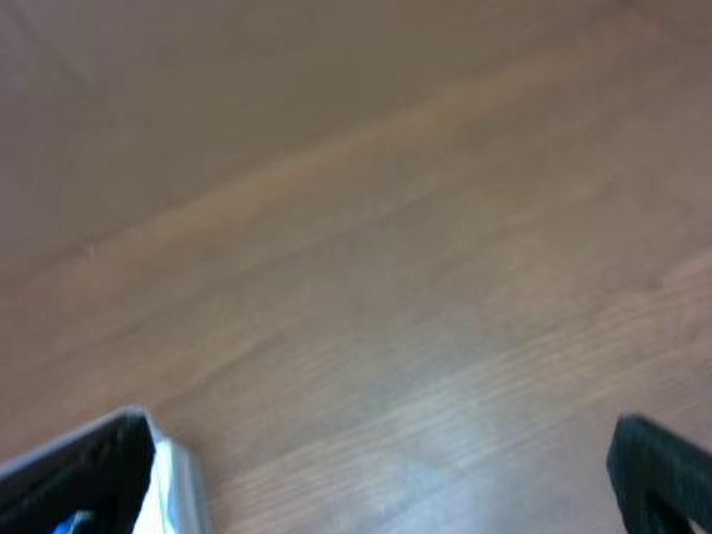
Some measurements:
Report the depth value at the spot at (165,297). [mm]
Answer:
543 millimetres
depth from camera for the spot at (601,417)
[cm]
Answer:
37.3 centimetres
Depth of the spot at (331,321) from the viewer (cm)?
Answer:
47.7 centimetres
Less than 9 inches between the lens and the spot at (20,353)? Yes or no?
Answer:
no
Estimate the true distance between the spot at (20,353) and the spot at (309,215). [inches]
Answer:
14.2 inches
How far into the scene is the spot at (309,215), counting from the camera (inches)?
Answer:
21.7 inches
